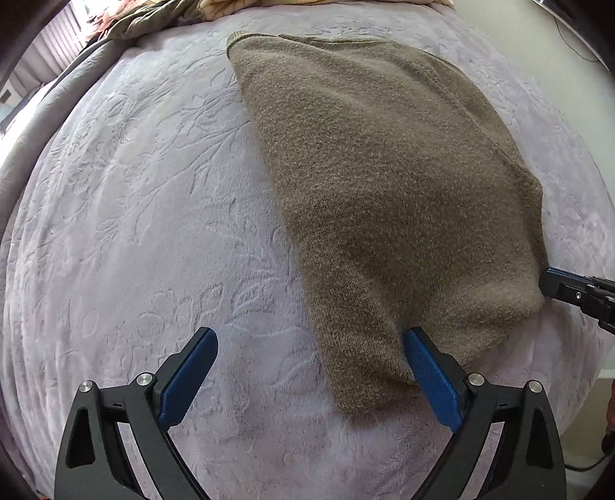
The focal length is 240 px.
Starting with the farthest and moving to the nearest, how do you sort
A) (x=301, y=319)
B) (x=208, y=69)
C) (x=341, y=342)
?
(x=208, y=69) > (x=301, y=319) > (x=341, y=342)

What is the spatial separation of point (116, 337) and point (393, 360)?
197 millimetres

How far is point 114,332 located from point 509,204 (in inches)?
13.04

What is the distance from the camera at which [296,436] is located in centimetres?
12.3

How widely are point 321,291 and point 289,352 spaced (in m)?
0.050

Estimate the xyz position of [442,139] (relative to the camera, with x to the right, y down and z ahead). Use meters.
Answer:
(0.097, -0.089, 0.137)

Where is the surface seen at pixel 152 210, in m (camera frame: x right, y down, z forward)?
(-0.125, -0.041, 0.157)

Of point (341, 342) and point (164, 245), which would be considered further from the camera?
point (164, 245)

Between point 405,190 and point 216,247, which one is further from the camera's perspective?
point 216,247

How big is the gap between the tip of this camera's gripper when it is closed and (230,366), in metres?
0.058

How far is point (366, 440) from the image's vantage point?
0.408 feet

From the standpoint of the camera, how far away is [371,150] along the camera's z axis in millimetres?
122

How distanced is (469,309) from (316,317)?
101 mm

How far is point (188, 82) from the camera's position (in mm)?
184

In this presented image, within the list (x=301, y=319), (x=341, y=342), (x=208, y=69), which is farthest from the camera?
(x=208, y=69)

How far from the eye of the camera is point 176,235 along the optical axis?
0.152m

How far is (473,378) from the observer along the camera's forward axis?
0.064m

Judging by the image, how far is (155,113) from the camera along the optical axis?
0.589 ft

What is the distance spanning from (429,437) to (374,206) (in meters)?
0.163

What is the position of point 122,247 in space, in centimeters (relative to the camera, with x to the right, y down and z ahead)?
(-15.3, -1.2, 15.0)

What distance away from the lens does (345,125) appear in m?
0.123

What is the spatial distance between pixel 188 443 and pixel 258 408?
0.067 m

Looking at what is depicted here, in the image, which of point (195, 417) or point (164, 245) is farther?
point (164, 245)

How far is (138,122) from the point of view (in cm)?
17.8

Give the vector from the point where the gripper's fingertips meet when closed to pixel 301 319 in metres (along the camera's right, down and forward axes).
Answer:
(-0.004, 0.001, 0.014)

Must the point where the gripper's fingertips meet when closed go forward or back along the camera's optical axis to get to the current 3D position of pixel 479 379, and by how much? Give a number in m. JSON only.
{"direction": "back", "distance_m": 0.069}

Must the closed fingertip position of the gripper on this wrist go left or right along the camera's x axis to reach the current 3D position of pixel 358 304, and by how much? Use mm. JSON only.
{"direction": "right", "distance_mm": 25}
